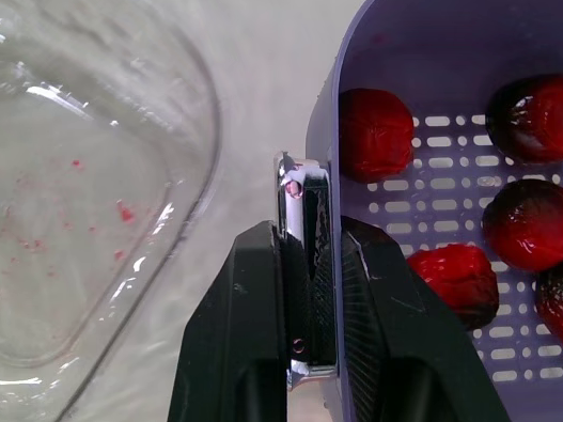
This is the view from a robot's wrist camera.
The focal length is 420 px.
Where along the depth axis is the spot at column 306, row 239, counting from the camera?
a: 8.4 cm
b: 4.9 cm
a
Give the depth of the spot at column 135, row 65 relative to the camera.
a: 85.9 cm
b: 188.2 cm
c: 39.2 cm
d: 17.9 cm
d
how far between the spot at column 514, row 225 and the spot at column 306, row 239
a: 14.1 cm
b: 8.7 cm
b
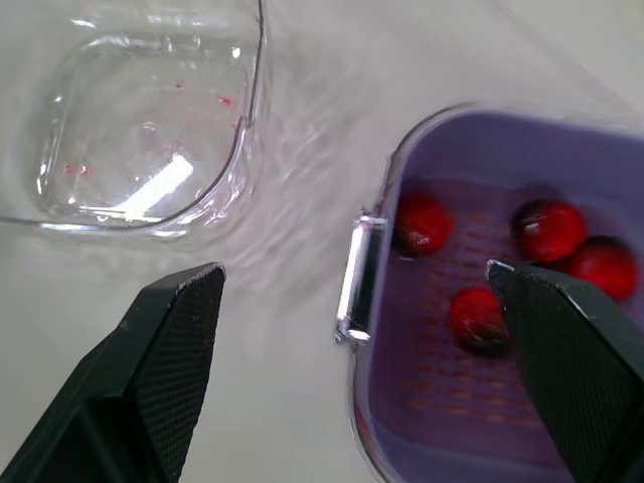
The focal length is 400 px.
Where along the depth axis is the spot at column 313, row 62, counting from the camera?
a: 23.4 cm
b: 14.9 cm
a
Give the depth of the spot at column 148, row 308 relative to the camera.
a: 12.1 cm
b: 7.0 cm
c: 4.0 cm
b
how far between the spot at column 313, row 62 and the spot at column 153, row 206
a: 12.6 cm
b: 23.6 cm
a
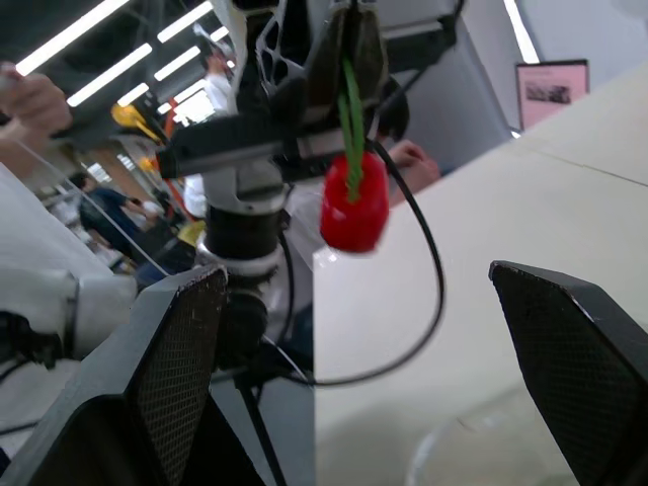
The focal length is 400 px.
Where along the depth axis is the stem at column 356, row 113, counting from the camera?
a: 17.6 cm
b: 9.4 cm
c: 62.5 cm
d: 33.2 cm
b
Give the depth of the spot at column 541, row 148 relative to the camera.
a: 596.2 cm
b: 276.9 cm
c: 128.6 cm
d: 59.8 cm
d
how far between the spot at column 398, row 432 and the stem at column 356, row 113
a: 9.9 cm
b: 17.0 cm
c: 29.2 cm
c
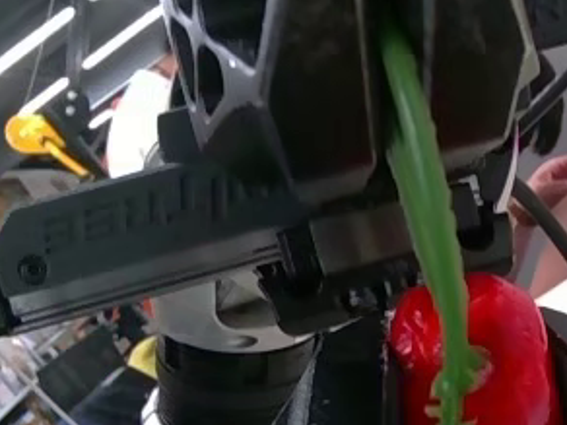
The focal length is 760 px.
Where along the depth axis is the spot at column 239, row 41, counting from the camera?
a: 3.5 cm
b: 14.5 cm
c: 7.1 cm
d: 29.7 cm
c
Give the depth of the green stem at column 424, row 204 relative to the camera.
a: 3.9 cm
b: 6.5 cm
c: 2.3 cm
b
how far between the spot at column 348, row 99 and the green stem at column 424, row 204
1.1 cm
